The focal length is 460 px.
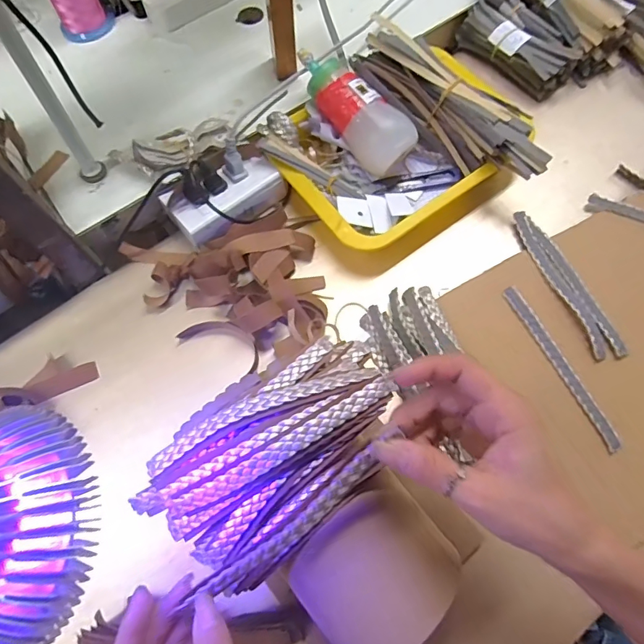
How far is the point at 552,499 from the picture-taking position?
0.798 ft

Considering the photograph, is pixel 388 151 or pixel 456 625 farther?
pixel 388 151

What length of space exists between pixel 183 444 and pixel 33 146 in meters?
0.444

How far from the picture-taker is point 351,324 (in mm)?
460

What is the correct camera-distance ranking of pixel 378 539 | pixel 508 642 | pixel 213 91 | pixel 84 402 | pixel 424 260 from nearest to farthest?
pixel 378 539 → pixel 508 642 → pixel 84 402 → pixel 424 260 → pixel 213 91

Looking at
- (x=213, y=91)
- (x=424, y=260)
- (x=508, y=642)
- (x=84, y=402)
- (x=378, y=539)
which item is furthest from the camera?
(x=213, y=91)

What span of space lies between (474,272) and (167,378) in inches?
13.10

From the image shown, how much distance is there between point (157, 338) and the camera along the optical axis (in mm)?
469

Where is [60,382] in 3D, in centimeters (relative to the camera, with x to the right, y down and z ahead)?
(-25.4, 5.8, 44.3)

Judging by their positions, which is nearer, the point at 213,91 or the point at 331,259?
the point at 331,259

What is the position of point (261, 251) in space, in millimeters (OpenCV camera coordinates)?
(-63, -73, 478)

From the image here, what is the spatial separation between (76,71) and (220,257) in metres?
0.311

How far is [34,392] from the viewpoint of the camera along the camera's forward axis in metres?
0.432

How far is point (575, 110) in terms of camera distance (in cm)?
56.0

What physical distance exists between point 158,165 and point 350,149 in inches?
8.24

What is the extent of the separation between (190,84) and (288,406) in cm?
45.2

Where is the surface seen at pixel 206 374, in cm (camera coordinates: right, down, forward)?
(-11.5, 5.3, 45.5)

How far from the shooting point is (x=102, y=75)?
549mm

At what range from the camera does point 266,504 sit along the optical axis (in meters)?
0.291

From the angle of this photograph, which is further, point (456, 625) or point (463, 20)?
point (463, 20)

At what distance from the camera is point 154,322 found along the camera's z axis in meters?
0.474

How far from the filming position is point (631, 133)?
542 millimetres

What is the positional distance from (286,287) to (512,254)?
24.4cm
